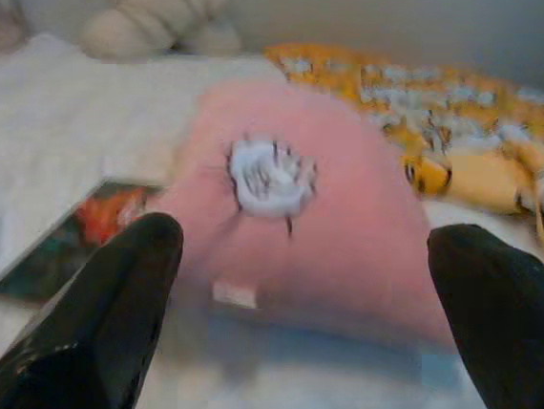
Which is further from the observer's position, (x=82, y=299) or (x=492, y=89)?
(x=492, y=89)

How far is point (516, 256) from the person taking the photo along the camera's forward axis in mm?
76

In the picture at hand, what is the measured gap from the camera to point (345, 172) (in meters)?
0.312

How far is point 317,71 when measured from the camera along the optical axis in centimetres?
110.6

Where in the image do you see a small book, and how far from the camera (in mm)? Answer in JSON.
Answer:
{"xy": [64, 246], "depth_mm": 373}

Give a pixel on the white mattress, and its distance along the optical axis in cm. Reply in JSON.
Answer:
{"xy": [51, 135], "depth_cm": 59.6}

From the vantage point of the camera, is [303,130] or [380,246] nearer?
[380,246]

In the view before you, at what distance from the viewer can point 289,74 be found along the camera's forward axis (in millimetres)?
1057

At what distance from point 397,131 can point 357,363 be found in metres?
0.524

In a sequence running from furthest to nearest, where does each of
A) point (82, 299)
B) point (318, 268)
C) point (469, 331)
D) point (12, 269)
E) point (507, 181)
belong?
point (507, 181) > point (12, 269) > point (318, 268) > point (469, 331) > point (82, 299)

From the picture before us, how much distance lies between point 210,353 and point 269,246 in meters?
0.111

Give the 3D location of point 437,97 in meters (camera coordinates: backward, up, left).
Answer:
(-0.981, 0.269, -0.419)

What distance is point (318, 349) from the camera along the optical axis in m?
0.320

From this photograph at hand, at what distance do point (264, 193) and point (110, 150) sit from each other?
1.245ft

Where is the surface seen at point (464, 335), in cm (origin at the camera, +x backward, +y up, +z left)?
(-8.7, -2.9, -4.3)

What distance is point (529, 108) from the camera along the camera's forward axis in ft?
3.204

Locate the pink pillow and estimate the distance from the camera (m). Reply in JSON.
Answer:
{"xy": [317, 221], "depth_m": 0.275}

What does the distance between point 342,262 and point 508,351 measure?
0.642 ft

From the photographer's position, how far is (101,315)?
61mm

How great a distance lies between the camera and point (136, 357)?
75 mm
